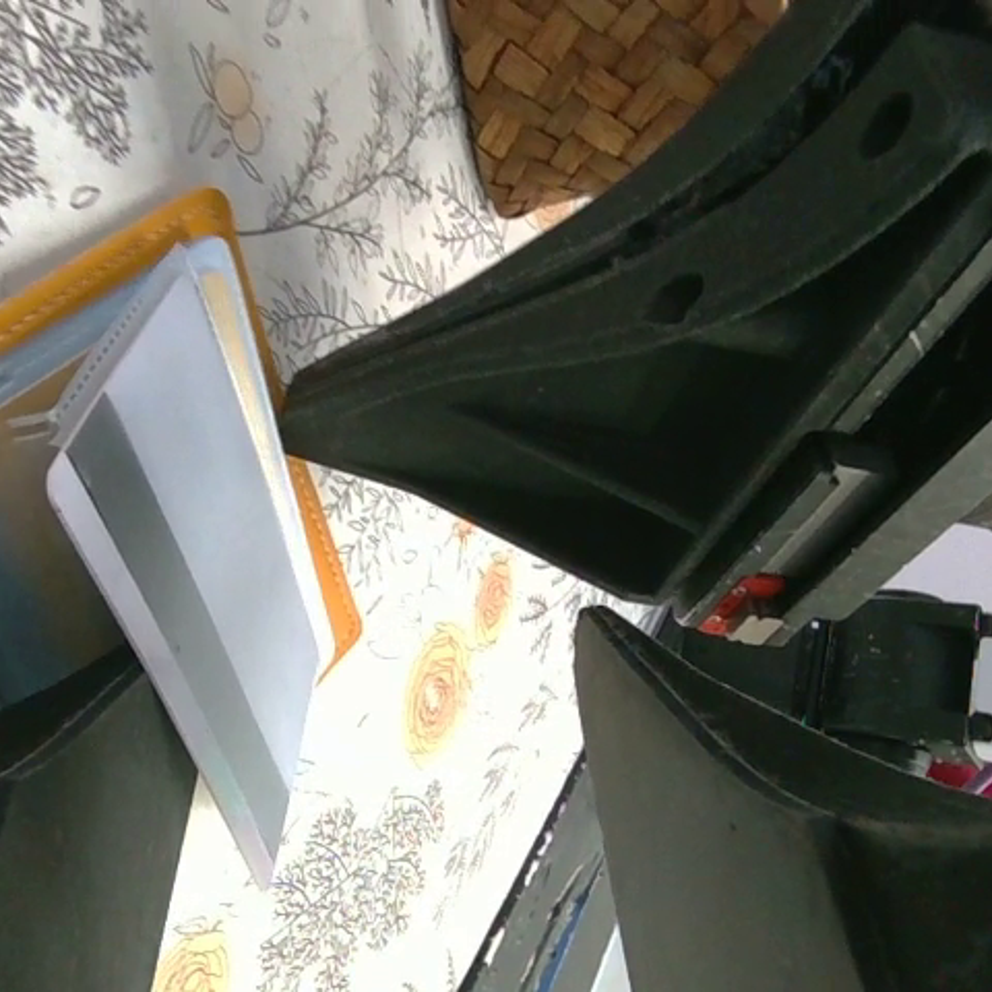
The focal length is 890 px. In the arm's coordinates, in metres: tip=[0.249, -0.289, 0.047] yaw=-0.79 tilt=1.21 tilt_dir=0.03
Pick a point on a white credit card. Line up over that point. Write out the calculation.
White credit card: pixel (170, 494)
Going straight down, the gripper lands at: (283, 601)
Gap right in the picture ≈ -0.038 m
Gap up in the picture ≈ 0.023 m
Picture right, in the arm's axes = (cos(yaw), sin(yaw)) = (cos(-0.79), sin(-0.79)) = (0.704, -0.710)
Picture up, in the arm's axes = (-sin(yaw), cos(yaw)) = (0.710, 0.704)
Move = gap right × picture right + gap up × picture up = -0.038 × (0.704, -0.710) + 0.023 × (0.710, 0.704) = (-0.010, 0.043) m
Goal = tip + move = (0.249, -0.289) + (-0.010, 0.043) = (0.239, -0.246) m
Distance to move = √((-0.010)² + 0.043²) = 0.044 m
Lined up to begin with (within 0.02 m)? 0.044 ≥ 0.02, so no
